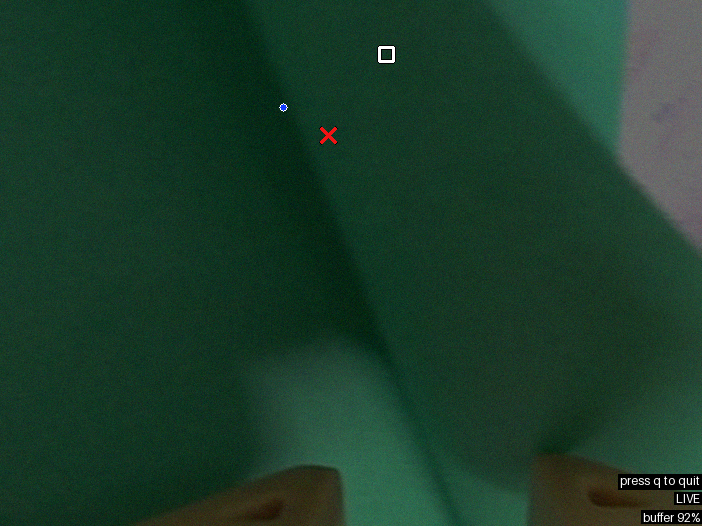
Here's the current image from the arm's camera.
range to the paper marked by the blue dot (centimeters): 9
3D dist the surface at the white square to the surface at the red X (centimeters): 1
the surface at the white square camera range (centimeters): 9
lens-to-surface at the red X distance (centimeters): 9
